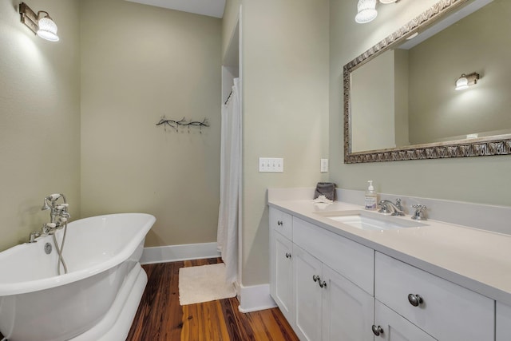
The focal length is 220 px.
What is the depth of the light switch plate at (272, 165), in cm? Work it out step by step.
Endpoints: (258, 164), (283, 165)
True size ≈ 20.2 cm
Apparent size = √((283 - 258)² + (165 - 164)²) = 25 px
Distance = focal length · true size / apparent size = 220 · 20.2 / 25 = 177.8 cm
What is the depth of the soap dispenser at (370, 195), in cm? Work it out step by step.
Endpoints: (371, 180), (370, 210)
True size ≈ 18.7 cm
Apparent size = √((371 - 370)² + (210 - 180)²) = 30 px
Distance = focal length · true size / apparent size = 220 · 18.7 / 30 = 137.1 cm
